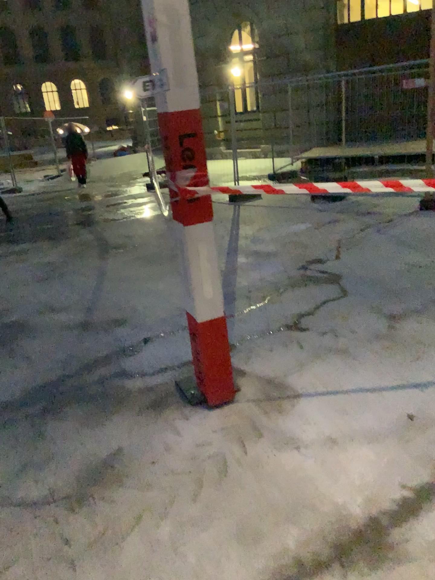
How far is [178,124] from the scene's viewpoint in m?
2.16

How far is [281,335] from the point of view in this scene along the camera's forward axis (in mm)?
3428

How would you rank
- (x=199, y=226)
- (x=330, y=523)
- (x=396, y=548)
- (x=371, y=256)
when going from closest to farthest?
(x=396, y=548) → (x=330, y=523) → (x=199, y=226) → (x=371, y=256)

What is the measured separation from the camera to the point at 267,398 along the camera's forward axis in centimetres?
266

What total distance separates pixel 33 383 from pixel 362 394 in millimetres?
1987

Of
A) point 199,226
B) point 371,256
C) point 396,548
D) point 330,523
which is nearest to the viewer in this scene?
point 396,548

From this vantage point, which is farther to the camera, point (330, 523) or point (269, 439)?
point (269, 439)

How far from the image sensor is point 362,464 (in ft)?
6.95

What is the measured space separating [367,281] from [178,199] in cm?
258

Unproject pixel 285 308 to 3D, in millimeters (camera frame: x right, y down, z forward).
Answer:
(559, 198, 3902)

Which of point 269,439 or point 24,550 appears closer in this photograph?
point 24,550

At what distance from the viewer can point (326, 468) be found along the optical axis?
2.11m

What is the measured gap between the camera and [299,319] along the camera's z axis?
367cm

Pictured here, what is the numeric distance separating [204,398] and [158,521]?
819 mm

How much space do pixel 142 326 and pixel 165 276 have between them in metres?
1.13

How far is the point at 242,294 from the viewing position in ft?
14.1

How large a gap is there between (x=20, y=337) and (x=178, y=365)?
140 centimetres

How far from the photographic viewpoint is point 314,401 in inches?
102

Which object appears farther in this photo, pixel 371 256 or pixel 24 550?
pixel 371 256

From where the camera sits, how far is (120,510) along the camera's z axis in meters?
1.97

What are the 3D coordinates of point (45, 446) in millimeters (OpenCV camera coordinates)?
(-857, 814, 2410)

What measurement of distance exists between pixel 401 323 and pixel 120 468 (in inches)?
86.7

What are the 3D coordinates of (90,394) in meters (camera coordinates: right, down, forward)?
(-0.74, 0.65, 2.85)
